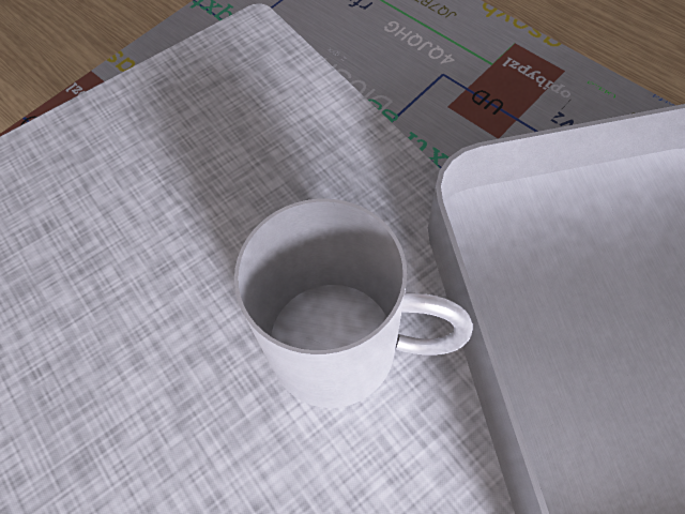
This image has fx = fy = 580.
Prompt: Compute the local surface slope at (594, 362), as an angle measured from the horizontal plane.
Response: 0 deg

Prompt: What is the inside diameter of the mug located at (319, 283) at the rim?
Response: 8cm

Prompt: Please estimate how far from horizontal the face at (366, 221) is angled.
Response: 89 deg

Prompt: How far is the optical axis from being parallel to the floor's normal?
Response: 28 deg

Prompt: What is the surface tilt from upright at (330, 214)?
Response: 0 deg

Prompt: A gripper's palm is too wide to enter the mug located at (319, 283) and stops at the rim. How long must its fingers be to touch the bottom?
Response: 10cm

